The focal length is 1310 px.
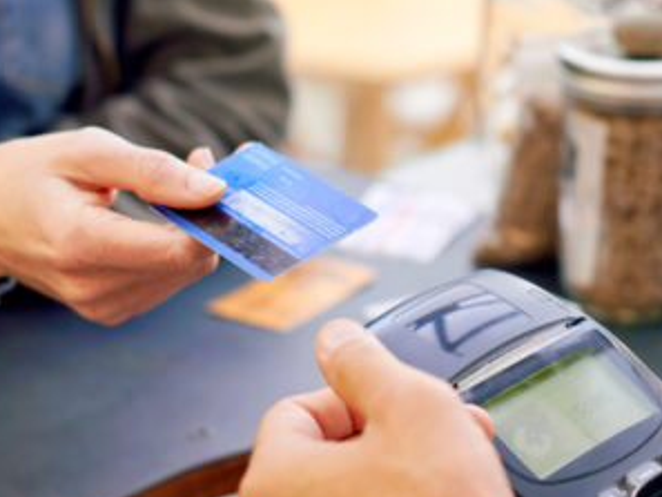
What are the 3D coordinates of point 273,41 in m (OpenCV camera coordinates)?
(-0.06, -0.23, 1.45)

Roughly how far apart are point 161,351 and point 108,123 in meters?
0.35

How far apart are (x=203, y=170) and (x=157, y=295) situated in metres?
0.11

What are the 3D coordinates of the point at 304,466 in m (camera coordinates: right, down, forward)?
(-0.01, 0.11, 0.64)

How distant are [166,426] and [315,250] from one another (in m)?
0.26

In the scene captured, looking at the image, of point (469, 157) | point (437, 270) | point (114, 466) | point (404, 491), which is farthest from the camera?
point (469, 157)

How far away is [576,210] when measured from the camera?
3.68ft

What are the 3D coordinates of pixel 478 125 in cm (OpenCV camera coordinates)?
(17, -14, 151)

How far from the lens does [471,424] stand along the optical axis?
0.63 m

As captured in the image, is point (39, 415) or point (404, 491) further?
point (39, 415)

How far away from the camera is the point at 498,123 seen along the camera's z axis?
134 cm

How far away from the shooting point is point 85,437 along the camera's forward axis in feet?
3.21

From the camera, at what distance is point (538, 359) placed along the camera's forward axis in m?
0.73

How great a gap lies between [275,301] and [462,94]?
1.77 meters

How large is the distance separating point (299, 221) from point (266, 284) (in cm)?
38

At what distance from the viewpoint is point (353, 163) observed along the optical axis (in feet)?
9.09

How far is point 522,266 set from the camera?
1.23 meters

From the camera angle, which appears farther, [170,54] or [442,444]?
[170,54]

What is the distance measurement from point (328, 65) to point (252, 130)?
3.95 ft

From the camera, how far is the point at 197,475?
935 mm

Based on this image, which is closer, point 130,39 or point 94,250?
point 94,250

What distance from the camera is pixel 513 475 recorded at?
66cm

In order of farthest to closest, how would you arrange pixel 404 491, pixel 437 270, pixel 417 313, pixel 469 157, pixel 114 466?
pixel 469 157 > pixel 437 270 > pixel 114 466 > pixel 417 313 > pixel 404 491
